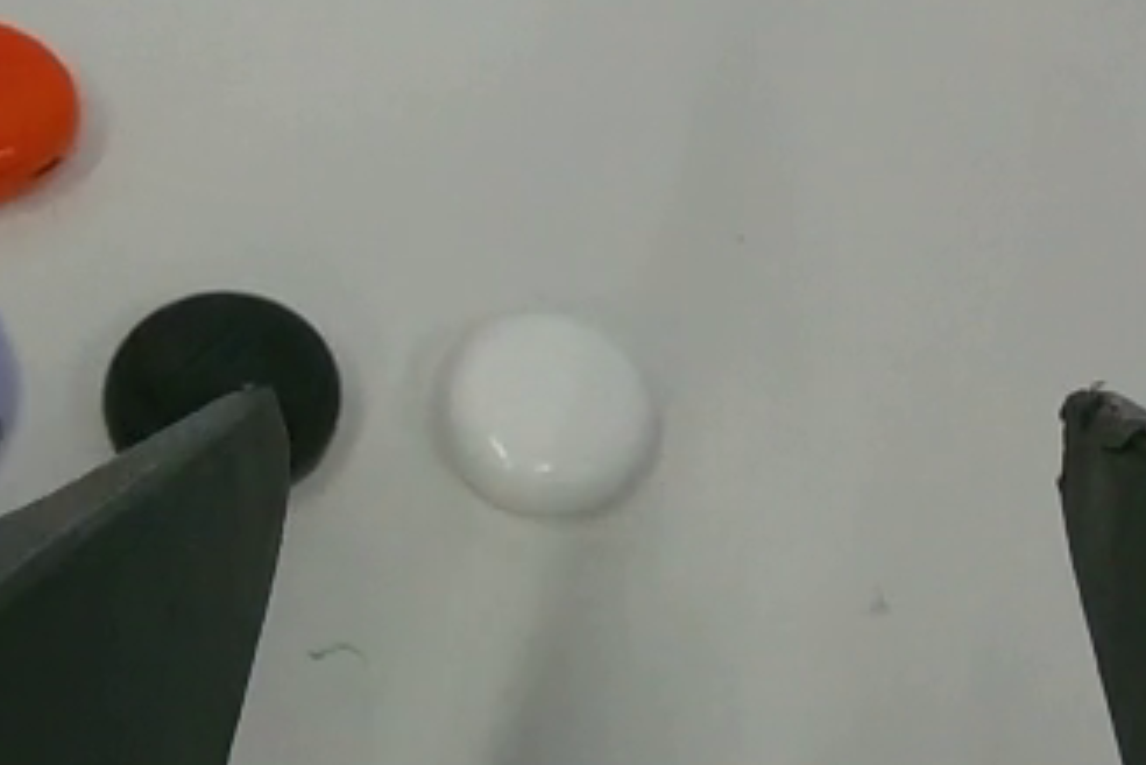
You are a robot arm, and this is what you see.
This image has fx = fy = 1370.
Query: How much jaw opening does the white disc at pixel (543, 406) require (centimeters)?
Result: 4.8cm
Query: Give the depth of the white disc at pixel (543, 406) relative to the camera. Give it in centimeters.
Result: 30.4cm
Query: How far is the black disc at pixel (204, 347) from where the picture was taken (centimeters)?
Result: 28.9cm
